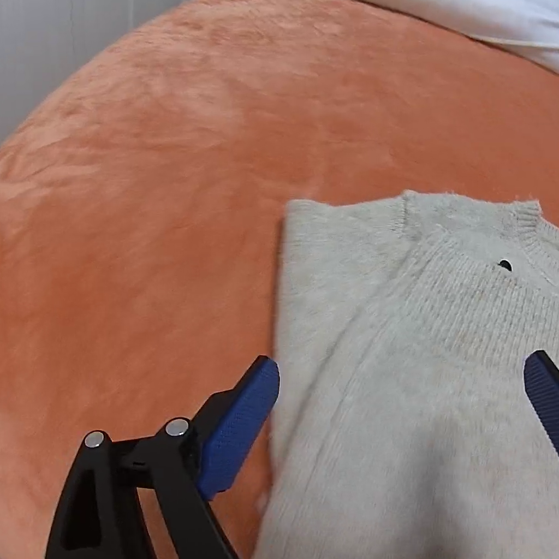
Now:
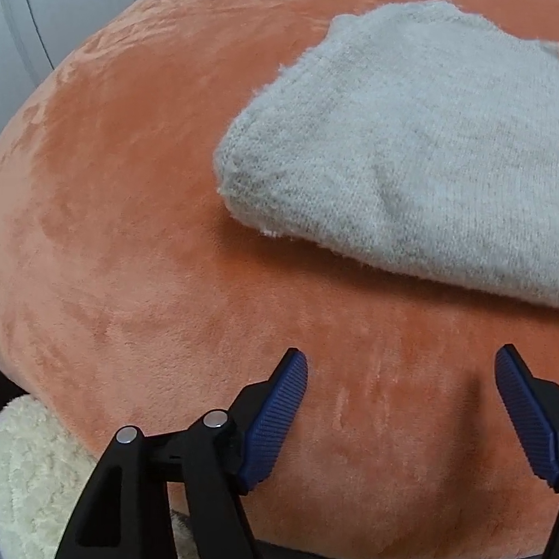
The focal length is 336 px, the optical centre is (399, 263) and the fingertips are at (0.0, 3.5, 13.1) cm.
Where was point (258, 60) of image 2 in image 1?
[203, 269]
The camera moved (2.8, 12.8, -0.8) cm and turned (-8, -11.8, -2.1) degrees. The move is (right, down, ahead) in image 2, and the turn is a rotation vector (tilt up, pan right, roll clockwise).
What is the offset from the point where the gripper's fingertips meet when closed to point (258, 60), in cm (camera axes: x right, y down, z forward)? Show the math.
Same point in image 1: (203, 269)
Lens distortion: too large to triangulate
Depth by eye ≈ 20.2 cm
Right of the camera ≈ -10.6 cm
Down from the camera ≈ -15.2 cm
From the fingertips = (right, down, depth) − fingertips = (-10.6, -15.2, 20.2) − (0.0, 3.5, 13.1) = (-10.6, -18.7, 7.1) cm
Between the fingers? no
